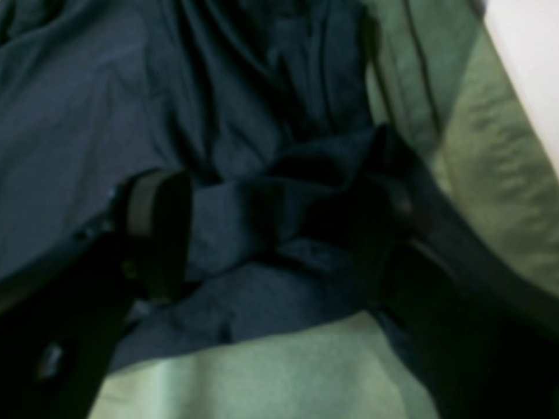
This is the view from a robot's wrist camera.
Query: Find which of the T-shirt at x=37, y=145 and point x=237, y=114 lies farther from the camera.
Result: The T-shirt at x=37, y=145
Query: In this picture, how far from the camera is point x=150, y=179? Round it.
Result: 9 cm
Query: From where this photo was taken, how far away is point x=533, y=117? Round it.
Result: 13 cm
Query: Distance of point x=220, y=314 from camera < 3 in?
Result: No
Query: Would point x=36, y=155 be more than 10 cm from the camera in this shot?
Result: Yes
